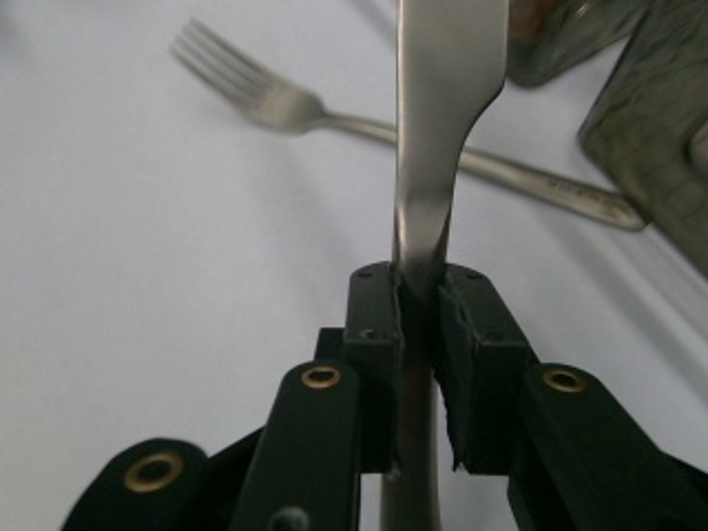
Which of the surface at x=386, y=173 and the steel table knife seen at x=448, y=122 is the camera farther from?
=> the surface at x=386, y=173
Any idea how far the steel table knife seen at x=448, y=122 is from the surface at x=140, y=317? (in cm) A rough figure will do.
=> 13 centimeters
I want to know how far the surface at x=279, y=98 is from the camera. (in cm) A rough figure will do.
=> 21 centimeters
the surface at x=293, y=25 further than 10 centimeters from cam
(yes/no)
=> yes
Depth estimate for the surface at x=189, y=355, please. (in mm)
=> 166 millimeters
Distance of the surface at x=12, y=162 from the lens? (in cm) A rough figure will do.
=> 21 centimeters
